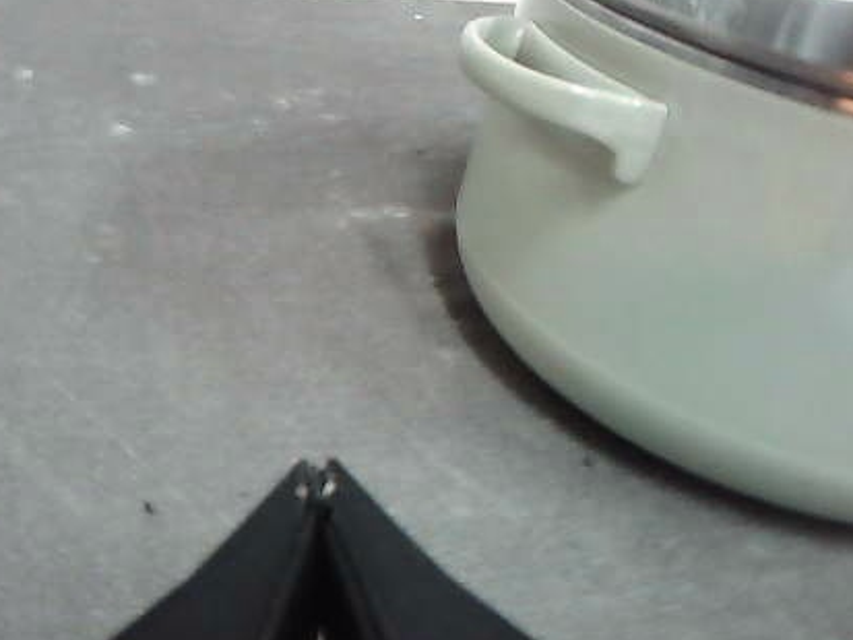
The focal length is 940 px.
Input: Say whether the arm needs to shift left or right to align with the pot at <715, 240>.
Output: Right
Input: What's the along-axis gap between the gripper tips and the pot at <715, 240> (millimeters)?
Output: 129 millimeters
